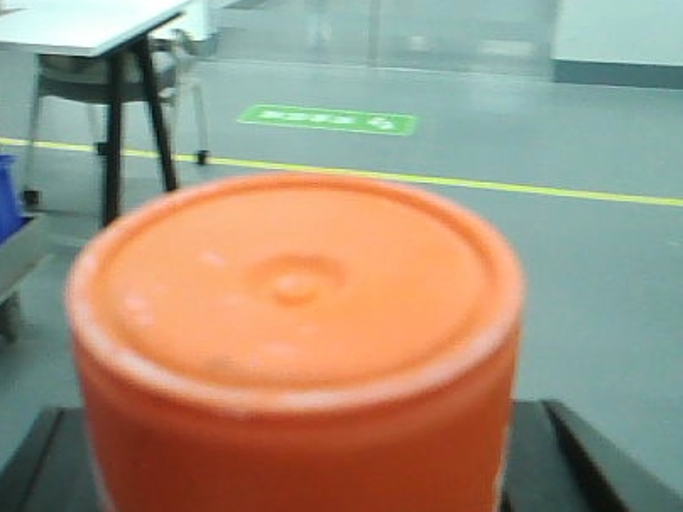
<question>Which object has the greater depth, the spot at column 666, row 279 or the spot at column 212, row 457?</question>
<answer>The spot at column 666, row 279.</answer>
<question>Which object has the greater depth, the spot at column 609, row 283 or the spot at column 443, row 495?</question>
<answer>The spot at column 609, row 283.</answer>
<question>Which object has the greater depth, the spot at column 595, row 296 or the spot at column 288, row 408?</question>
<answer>The spot at column 595, row 296.</answer>
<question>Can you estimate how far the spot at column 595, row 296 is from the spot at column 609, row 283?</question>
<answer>0.102 m.</answer>
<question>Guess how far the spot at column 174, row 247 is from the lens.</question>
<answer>0.087 m.</answer>
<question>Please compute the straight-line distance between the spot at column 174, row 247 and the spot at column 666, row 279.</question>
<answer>2.376 m.</answer>
